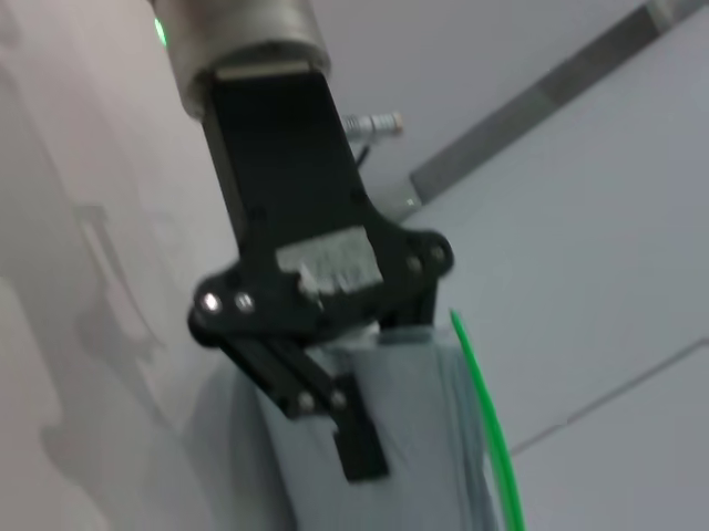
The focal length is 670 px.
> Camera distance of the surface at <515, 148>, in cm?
~89.1 cm.
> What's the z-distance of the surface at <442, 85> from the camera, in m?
~0.869 m.
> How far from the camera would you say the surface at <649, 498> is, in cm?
~50.6 cm.
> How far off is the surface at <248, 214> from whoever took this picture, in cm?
~21.3 cm.
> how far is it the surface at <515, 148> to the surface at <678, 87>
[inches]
~8.0 in.
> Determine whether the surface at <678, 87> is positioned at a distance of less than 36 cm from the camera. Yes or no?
No.
